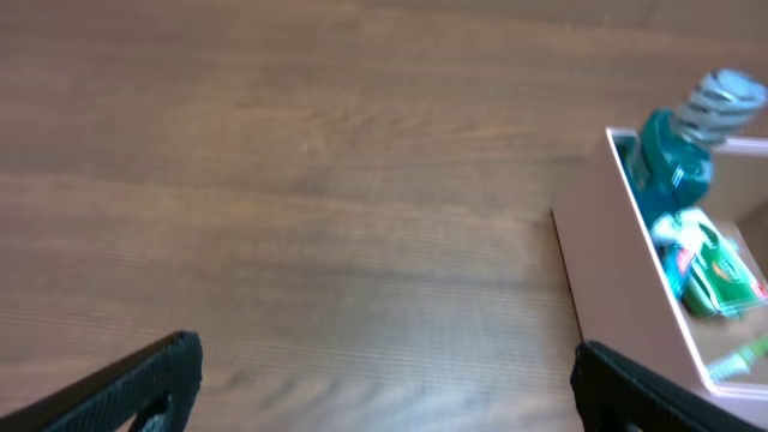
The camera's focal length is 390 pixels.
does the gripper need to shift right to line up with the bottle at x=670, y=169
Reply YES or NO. YES
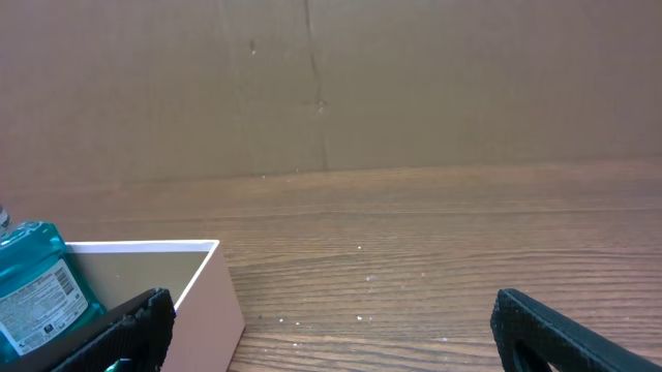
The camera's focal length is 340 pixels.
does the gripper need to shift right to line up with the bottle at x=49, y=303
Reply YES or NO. NO
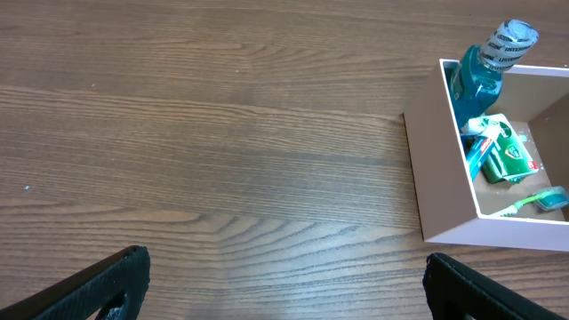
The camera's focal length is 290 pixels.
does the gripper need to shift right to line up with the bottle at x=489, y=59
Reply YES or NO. YES
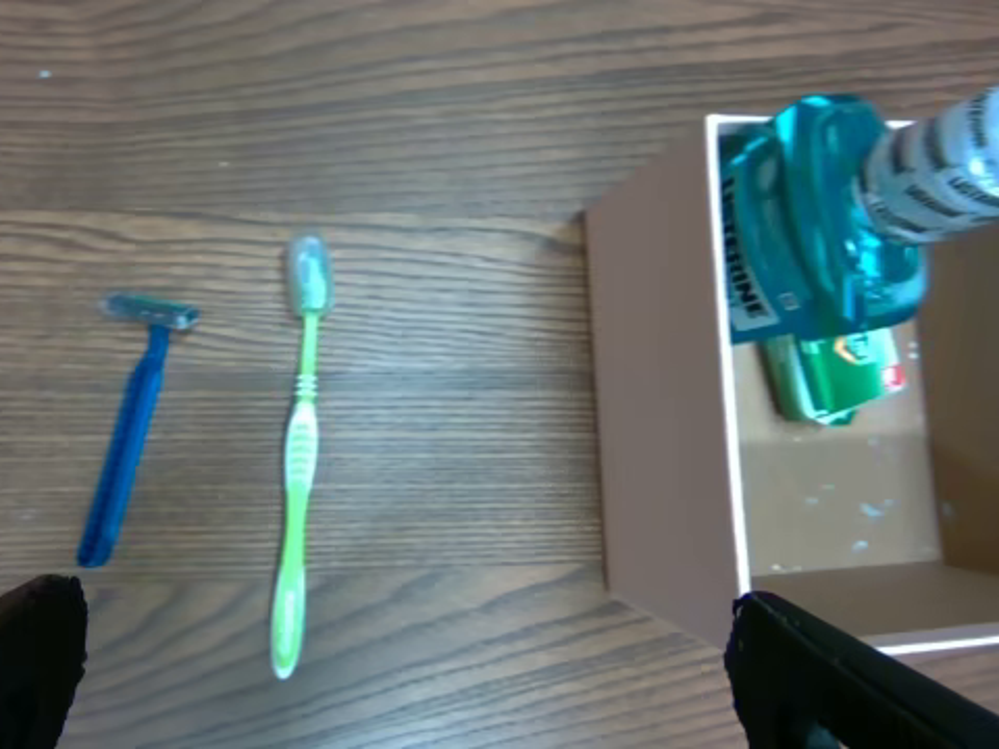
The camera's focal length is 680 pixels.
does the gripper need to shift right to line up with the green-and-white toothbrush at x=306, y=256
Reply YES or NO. NO
